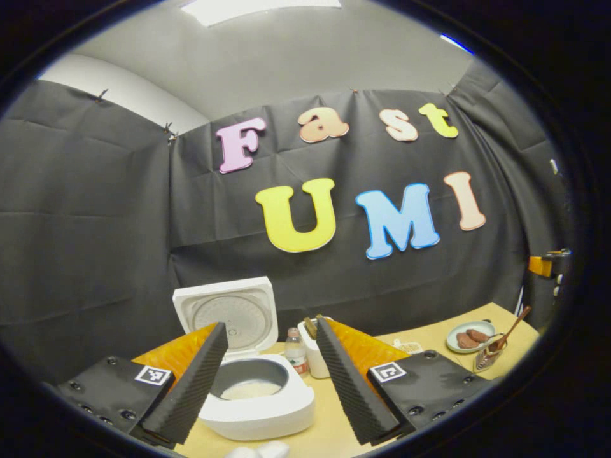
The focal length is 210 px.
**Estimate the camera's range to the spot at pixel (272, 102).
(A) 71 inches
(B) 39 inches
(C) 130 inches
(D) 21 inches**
B

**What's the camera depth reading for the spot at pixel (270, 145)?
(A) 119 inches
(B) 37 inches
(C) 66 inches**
B

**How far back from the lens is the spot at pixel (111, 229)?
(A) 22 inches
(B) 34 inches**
A

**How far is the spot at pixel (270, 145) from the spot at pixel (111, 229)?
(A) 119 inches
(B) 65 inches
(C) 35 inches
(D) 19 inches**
C

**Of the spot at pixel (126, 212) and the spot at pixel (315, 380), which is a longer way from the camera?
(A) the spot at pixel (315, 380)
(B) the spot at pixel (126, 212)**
B

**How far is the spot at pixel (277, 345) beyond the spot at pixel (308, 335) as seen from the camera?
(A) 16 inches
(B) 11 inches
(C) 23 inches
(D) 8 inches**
D

